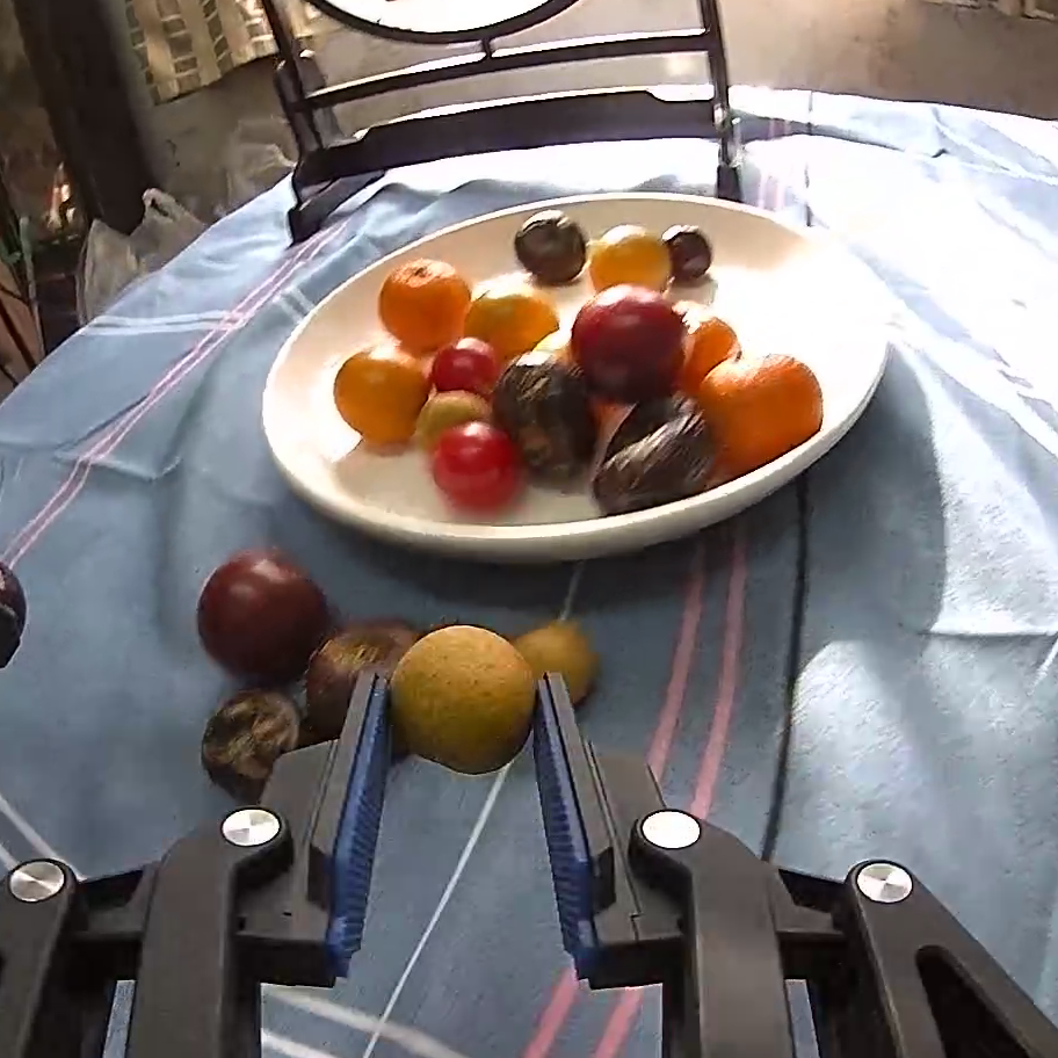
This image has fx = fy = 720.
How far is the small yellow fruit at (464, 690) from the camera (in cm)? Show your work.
Physical span ~ 2.4 cm
Edges: (436, 761), (489, 631)
Apparent span = sqrt((489 - 436)**2 + (761 - 631)**2) = 140 px
Depth = focal length * physical span / apparent span = 720 * 2.4 / 140 = 12.3 cm
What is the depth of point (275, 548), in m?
0.266
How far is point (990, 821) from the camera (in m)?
0.125
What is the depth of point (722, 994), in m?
0.053
